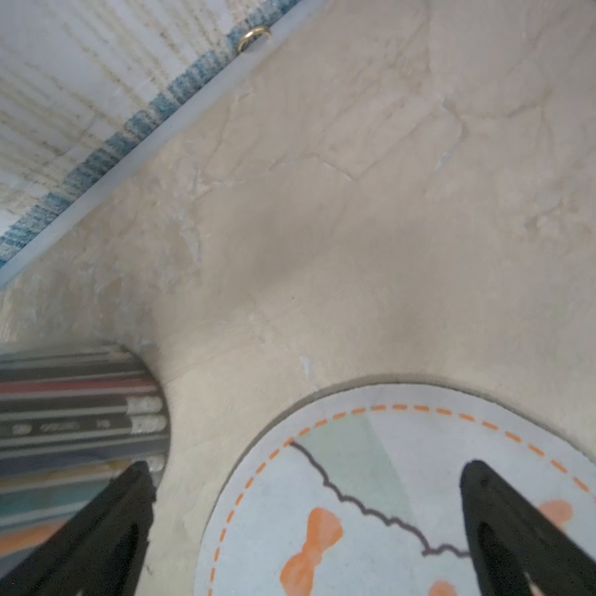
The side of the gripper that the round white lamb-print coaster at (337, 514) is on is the right.
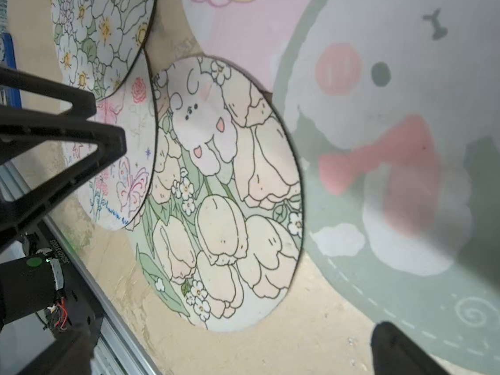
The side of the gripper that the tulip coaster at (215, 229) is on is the left.
